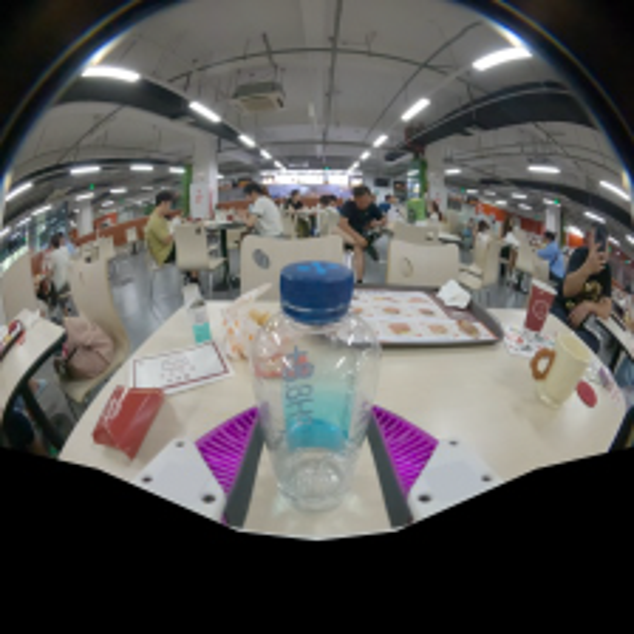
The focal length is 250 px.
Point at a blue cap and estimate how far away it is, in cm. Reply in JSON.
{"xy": [312, 292], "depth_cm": 8.7}
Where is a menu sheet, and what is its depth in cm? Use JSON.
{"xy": [417, 318], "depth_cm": 50.3}
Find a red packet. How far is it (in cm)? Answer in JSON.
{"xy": [131, 425], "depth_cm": 20.1}
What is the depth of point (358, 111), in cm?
403.3
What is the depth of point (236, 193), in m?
6.736
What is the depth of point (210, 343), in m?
0.410
